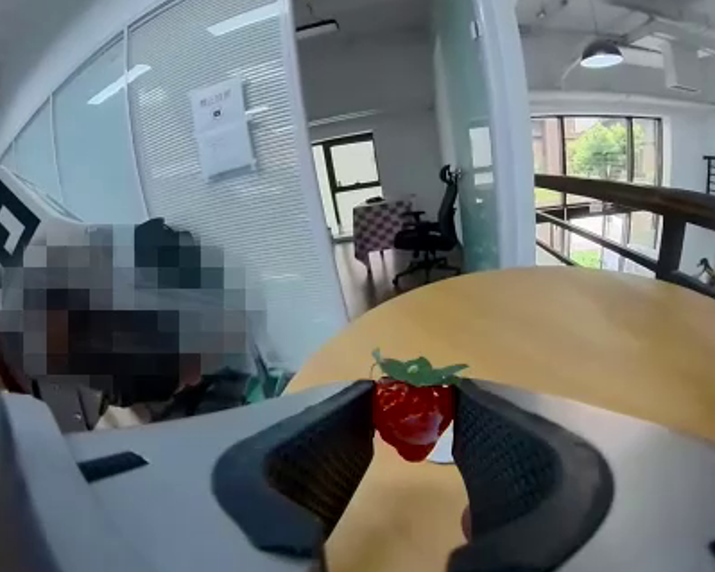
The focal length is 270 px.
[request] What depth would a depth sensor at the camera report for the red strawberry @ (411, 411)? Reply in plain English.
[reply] It's 0.09 m away.
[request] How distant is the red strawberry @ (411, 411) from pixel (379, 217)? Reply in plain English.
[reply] Around 2.73 m, point to point.
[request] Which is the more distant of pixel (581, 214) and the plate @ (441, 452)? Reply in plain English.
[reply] It's pixel (581, 214).
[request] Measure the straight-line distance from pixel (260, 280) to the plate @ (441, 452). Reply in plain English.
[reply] 1.37 m or so.
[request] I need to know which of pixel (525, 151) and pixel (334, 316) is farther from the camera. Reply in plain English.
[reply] That would be pixel (334, 316).
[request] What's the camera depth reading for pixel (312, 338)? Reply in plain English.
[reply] 1.62 m, roughly.
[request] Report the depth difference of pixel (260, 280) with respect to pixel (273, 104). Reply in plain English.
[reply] by 0.39 m
